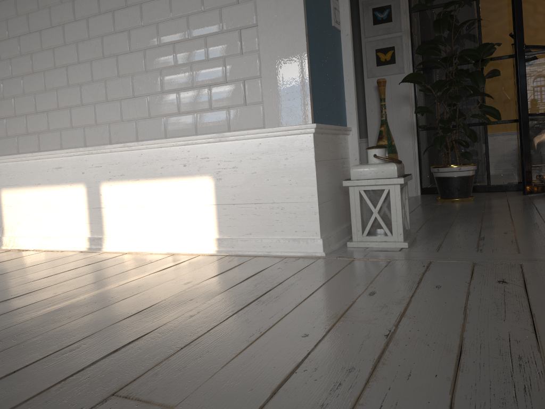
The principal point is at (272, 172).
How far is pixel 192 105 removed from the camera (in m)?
2.36

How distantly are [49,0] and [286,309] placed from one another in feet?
7.72

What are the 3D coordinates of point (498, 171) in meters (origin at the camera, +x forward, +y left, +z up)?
(4.33, -2.08, 0.01)

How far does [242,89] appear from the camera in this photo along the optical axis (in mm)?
2234

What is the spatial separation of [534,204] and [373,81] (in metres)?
1.93

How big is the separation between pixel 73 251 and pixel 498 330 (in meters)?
2.34

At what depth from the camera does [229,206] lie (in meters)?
2.33

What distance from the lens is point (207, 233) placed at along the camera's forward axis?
2.39 m

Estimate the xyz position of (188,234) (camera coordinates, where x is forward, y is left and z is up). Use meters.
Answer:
(2.45, 0.44, -0.32)

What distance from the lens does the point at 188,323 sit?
53.0 inches

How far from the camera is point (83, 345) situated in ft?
4.06

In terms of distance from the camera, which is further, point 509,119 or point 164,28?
point 509,119

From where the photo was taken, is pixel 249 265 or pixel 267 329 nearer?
pixel 267 329

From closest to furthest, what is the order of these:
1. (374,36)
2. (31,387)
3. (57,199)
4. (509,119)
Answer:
(31,387) → (57,199) → (509,119) → (374,36)

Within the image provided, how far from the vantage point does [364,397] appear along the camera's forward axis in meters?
0.87

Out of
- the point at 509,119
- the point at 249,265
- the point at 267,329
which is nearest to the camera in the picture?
the point at 267,329

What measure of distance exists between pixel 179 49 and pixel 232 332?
5.17 feet

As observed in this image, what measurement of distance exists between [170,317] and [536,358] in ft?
3.18

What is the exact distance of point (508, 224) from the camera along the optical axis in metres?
2.58

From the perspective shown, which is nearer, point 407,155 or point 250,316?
point 250,316

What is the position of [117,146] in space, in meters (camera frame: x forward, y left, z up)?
(2.58, 0.85, 0.14)

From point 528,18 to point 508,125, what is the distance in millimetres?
935

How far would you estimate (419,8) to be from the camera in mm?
3842
